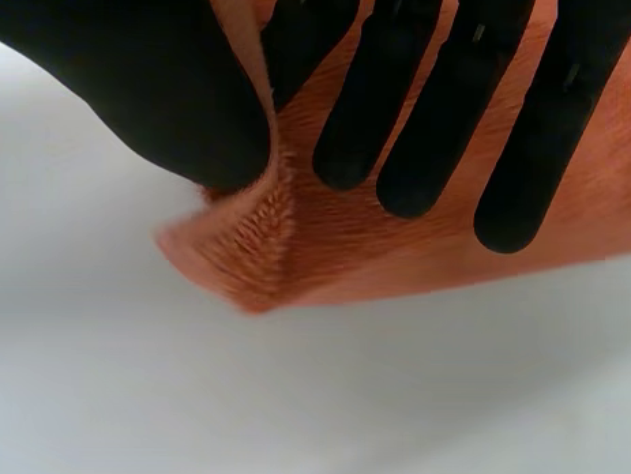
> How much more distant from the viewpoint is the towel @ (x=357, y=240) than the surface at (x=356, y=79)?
4.4 cm
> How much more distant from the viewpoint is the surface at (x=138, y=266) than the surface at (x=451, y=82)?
5.1 cm
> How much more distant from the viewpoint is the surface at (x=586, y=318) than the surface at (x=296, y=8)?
5.7 cm
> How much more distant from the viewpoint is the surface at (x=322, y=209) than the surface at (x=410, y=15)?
5.0 cm
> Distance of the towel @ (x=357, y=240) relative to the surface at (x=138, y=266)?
7.1 cm
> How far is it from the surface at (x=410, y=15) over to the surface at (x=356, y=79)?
2.0 cm
